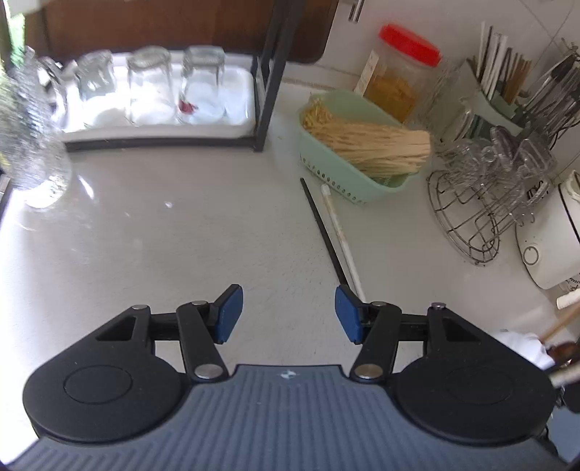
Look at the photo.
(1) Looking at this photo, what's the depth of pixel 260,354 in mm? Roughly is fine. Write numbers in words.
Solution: Two hundred one millimetres
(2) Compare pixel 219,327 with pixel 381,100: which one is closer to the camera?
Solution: Pixel 219,327
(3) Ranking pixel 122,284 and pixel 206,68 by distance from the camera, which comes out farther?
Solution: Pixel 206,68
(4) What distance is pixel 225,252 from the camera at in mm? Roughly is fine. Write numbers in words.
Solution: Two hundred thirty-five millimetres
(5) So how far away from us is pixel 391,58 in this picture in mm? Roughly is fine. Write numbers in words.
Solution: Two hundred eighty-three millimetres
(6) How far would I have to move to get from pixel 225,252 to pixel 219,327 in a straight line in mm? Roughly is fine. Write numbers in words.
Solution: One hundred forty-eight millimetres
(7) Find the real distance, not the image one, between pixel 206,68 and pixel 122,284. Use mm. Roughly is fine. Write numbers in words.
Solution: Two hundred thirty-two millimetres
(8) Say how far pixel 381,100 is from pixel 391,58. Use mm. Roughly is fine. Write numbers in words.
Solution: Sixty-six millimetres
